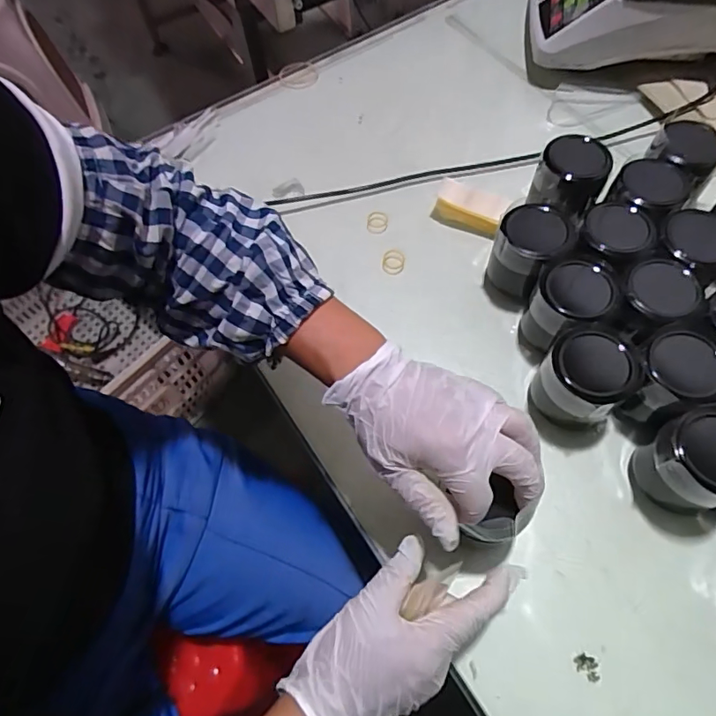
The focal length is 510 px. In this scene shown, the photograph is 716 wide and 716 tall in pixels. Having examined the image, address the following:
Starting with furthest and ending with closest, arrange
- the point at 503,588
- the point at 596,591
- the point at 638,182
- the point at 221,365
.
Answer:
the point at 221,365
the point at 638,182
the point at 596,591
the point at 503,588

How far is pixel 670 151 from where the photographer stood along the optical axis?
50.1 cm

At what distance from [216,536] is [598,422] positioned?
35.1cm

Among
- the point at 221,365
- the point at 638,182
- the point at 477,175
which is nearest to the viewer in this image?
the point at 638,182

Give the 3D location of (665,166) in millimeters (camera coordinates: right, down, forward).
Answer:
(290, -181, 482)

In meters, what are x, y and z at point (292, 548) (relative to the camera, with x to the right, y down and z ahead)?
(-0.061, 0.178, 0.477)

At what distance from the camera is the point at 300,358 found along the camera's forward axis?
335 millimetres

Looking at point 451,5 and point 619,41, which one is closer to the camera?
point 619,41

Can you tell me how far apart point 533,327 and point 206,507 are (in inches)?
13.61

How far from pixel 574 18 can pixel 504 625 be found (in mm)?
645

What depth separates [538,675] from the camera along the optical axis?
0.369 meters

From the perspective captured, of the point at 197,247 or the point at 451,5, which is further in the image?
the point at 451,5

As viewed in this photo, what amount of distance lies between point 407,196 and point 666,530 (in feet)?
1.352

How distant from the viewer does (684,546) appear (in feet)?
1.306

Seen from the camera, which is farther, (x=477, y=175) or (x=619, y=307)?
(x=477, y=175)

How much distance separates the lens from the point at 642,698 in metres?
0.359

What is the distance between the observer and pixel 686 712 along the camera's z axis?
1.163 feet

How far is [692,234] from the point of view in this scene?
447 mm

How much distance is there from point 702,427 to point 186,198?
40.0 centimetres

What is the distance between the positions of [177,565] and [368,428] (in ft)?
0.821

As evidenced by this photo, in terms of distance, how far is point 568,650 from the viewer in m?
0.374

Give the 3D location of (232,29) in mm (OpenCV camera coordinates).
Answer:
(-470, -1228, 1911)

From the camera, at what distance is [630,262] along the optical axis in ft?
1.434
